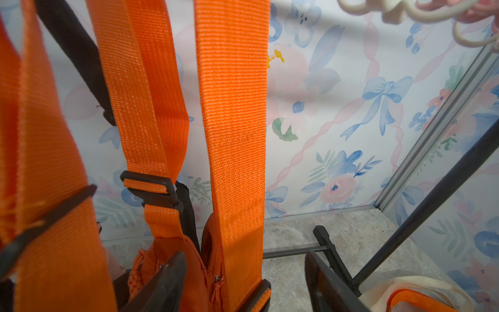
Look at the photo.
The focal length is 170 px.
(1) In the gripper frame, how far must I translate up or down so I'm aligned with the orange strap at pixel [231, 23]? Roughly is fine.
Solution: Up by 103 millimeters.
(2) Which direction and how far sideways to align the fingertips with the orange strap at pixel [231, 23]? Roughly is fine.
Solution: Left by 6 millimeters.
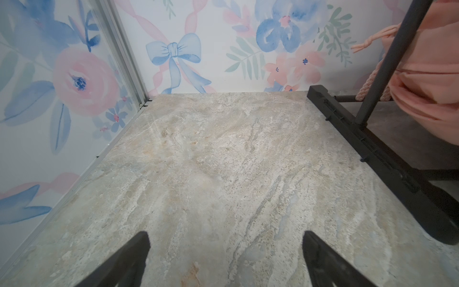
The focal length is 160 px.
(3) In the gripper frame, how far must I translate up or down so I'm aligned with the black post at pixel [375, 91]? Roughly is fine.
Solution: Up by 52 millimeters.
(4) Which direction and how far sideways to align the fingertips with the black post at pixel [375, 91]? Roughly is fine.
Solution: Right by 202 millimeters.
